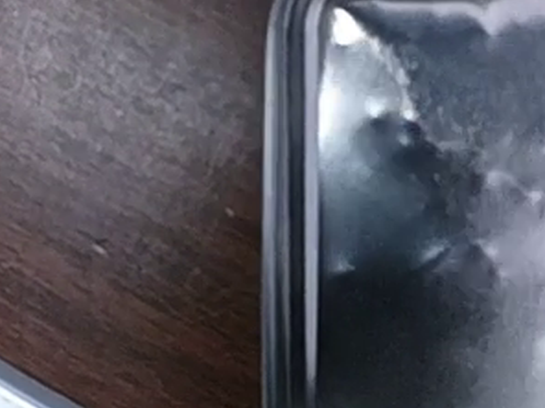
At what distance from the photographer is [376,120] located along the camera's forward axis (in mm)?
84

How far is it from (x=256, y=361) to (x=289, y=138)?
39 millimetres

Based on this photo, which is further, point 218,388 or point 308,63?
point 218,388

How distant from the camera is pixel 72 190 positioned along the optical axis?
9.5 centimetres

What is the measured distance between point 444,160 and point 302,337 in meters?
0.04

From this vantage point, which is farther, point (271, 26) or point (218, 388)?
point (218, 388)

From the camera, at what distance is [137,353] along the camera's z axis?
10.5 cm

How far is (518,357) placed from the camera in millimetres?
92

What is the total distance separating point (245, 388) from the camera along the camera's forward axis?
0.346 ft

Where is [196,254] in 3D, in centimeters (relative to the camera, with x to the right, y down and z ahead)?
(-1.2, 0.8, 9.7)

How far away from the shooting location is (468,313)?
9.1 cm

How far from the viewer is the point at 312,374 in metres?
0.10

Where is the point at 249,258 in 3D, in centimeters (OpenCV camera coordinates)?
(-0.4, 0.8, 9.6)

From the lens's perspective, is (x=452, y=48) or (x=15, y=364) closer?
(x=452, y=48)

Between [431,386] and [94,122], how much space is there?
0.07 meters

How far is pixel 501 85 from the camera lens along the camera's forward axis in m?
0.08

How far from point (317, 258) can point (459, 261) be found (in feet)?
0.07

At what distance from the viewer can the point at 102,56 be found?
0.09 m

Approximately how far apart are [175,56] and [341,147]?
0.03 m

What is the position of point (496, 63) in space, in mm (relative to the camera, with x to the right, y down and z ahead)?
(30, -19, 80)

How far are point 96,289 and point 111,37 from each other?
42mm
